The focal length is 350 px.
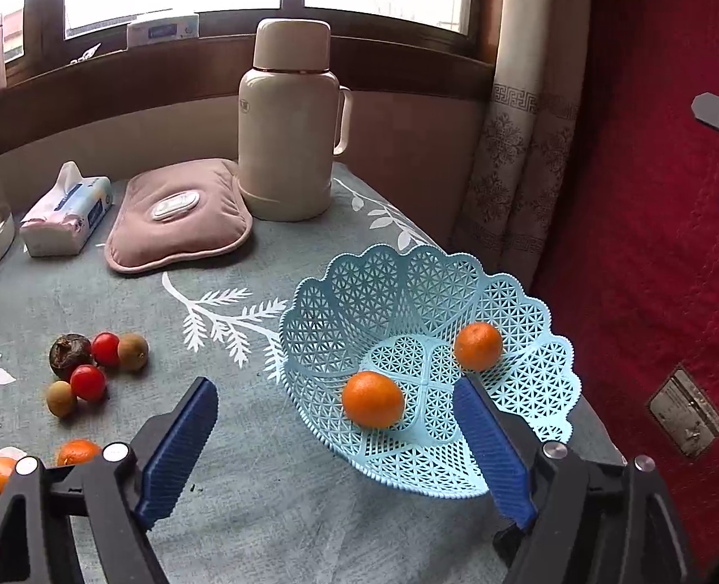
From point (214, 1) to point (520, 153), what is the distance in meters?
0.805

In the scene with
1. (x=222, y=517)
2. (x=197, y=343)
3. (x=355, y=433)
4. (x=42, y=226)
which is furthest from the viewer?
(x=42, y=226)

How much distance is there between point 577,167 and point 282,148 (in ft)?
2.863

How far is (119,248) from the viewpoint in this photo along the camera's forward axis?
30.9 centimetres

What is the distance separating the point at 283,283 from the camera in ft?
1.087

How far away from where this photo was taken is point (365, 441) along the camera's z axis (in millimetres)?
212

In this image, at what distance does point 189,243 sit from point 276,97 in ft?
0.600

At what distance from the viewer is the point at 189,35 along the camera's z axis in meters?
0.412

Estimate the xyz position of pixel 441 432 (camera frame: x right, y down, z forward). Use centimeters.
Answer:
(6.1, 10.1, 23.4)

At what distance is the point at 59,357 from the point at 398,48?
77.8 centimetres

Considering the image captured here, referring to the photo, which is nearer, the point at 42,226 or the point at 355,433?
the point at 355,433

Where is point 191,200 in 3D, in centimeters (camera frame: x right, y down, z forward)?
(-18.8, -10.3, 34.9)

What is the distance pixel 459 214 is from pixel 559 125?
1.358 ft

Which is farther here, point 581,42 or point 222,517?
point 581,42

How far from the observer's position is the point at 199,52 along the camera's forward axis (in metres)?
0.439

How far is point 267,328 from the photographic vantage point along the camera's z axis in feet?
0.943

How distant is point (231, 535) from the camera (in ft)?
0.526

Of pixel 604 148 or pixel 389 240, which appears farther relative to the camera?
pixel 604 148

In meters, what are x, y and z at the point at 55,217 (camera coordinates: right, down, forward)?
(-0.360, -0.088, 0.290)

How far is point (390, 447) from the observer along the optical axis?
217mm

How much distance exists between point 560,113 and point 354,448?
925mm

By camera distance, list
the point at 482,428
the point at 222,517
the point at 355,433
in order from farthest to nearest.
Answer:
the point at 355,433
the point at 222,517
the point at 482,428

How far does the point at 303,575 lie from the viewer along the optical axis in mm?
149
